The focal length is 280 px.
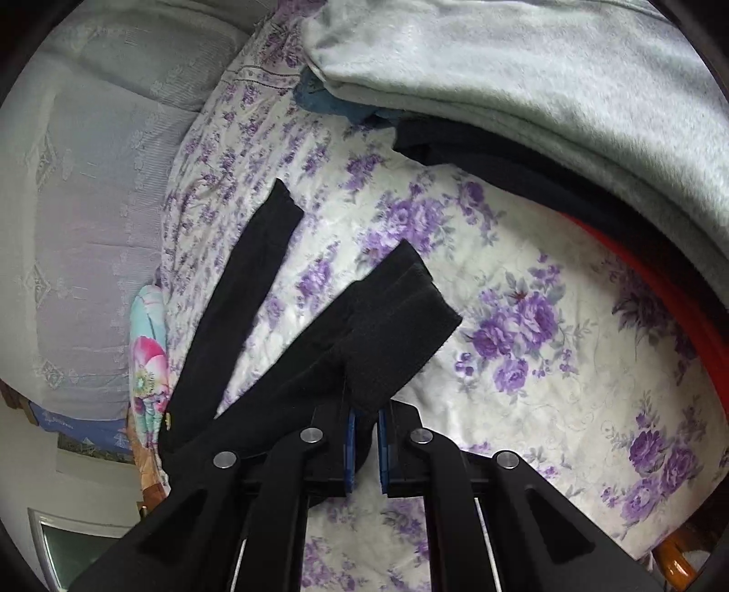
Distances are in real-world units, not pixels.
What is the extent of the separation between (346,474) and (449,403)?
0.078 m

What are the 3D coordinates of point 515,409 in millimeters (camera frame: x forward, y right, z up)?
(105, 65, -43)

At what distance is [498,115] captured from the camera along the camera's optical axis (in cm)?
9.2

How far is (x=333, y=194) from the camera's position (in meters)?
0.241

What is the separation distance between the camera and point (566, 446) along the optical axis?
85 millimetres

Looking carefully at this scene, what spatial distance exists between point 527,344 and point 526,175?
0.243 ft

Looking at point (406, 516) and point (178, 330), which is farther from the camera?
point (178, 330)

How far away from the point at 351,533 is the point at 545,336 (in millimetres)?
175

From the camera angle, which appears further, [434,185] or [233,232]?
[233,232]

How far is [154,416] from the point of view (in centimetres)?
61.1

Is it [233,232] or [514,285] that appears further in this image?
[233,232]

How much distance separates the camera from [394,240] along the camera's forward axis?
177 millimetres

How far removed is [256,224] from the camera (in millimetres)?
323

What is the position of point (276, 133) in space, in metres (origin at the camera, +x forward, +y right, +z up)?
(0.424, -0.166, 0.326)

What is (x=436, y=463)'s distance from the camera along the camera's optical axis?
0.066 meters

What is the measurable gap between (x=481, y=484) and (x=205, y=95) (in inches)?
33.32

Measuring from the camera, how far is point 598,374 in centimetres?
8.3
